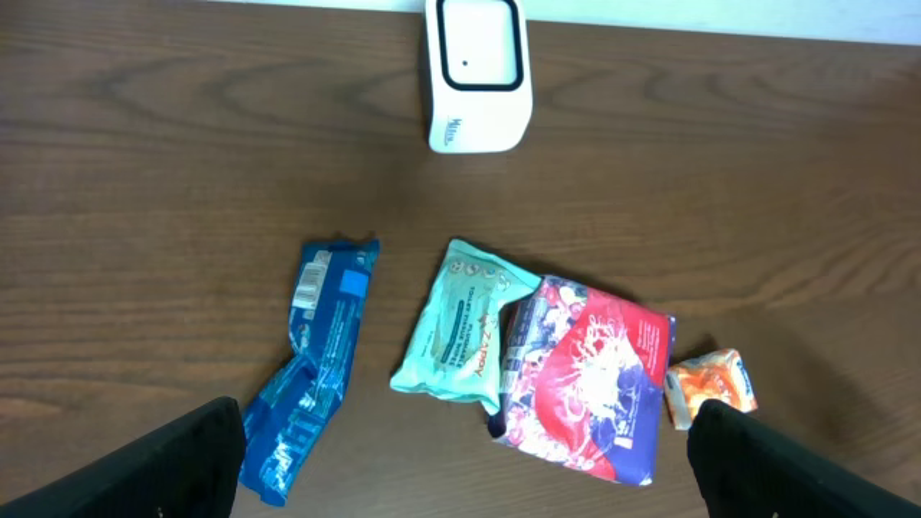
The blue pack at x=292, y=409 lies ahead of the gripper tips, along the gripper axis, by 158 millimetres.
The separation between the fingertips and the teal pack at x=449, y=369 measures 244 millimetres.
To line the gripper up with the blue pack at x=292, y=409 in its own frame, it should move 111 millimetres left and 149 millimetres down.
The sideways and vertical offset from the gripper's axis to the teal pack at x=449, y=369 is 10 millimetres left and 146 millimetres down.
